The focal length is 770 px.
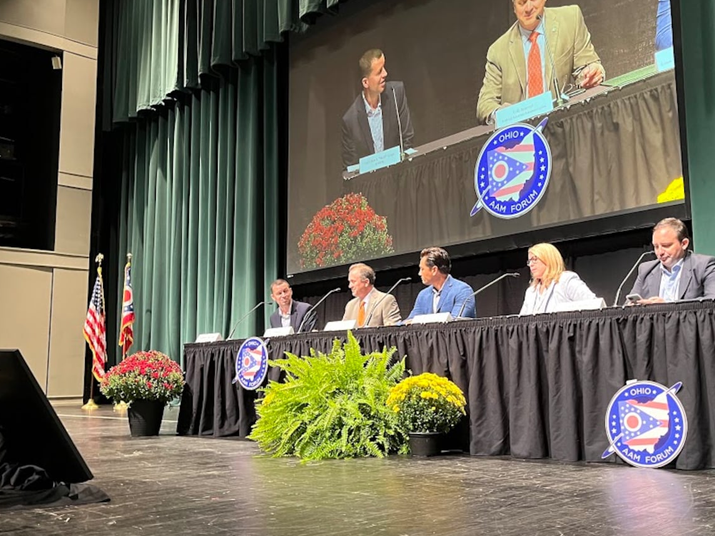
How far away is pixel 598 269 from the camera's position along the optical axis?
16.3 feet

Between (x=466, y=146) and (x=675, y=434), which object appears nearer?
(x=675, y=434)

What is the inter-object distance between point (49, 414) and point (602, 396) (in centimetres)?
209

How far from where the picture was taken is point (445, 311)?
454 cm

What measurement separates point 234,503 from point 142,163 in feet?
26.9

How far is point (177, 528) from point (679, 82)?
12.3 feet

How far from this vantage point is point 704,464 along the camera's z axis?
282cm

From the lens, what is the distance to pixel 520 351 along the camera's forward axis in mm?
3436

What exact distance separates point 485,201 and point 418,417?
2.20 meters

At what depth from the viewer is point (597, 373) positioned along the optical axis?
3.14 meters

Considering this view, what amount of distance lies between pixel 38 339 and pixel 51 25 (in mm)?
4053

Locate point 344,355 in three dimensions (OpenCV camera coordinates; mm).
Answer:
(-61, 439, 3856)

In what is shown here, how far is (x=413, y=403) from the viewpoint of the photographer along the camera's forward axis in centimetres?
356

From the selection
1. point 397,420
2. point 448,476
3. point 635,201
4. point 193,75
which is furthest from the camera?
point 193,75

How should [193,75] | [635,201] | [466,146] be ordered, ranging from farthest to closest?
[193,75], [466,146], [635,201]

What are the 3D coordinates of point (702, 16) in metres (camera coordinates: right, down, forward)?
(2.02, -1.47, 4.42)

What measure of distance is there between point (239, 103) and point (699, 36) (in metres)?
4.91

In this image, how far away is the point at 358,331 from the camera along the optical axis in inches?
166

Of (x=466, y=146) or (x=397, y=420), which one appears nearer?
(x=397, y=420)

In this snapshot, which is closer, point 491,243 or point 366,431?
point 366,431

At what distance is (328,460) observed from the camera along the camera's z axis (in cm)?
351

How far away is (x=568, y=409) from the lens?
321cm

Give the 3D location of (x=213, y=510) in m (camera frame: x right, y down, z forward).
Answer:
(-0.40, 0.68, 2.18)
